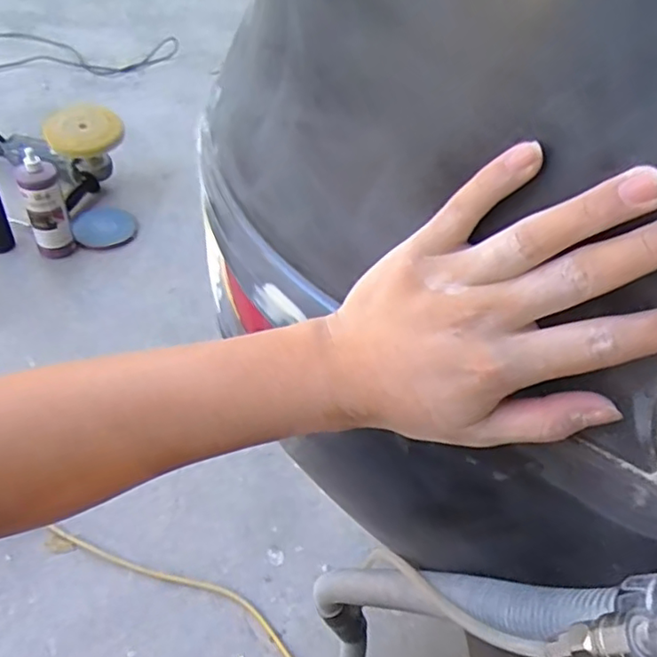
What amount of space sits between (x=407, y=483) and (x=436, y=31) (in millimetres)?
270

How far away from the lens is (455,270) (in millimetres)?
264

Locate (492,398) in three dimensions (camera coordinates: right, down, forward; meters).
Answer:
(0.073, 0.031, 0.268)

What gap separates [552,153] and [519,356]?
0.272 ft

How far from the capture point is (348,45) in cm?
28.5

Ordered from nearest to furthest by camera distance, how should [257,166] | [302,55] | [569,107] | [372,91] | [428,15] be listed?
1. [569,107]
2. [428,15]
3. [372,91]
4. [302,55]
5. [257,166]

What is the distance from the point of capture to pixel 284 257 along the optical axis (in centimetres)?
36.2

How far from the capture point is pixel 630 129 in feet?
0.713

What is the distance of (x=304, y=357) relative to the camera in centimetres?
30.2

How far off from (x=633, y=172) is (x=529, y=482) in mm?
176

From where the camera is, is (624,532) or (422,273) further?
(624,532)

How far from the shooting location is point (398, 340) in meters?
0.281

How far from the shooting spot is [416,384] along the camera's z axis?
0.278 metres

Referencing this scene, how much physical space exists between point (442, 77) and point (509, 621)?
11.92 inches

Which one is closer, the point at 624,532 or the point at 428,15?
the point at 428,15

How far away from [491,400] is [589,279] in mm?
69

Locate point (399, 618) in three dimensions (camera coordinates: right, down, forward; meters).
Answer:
(0.104, 0.426, 0.880)

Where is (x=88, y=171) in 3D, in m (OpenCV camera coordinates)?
(-0.565, -0.368, 1.407)

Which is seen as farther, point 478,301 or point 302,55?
point 302,55

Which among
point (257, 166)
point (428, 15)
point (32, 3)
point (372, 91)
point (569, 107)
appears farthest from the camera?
point (32, 3)

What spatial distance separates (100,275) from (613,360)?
1.242m

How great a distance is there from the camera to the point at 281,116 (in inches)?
13.40

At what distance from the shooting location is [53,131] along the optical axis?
1.352m
